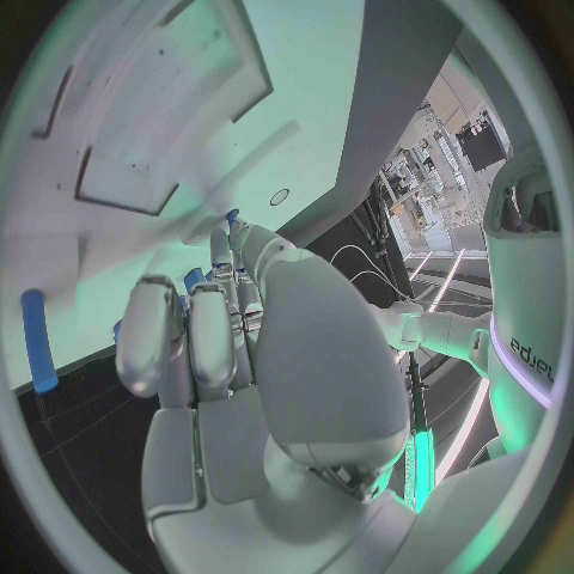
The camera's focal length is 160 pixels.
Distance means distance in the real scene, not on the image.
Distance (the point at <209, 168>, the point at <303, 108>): 63 millimeters
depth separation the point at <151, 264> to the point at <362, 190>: 271 millimeters
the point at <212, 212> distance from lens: 112 millimeters
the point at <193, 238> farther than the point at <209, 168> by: 49 millimeters
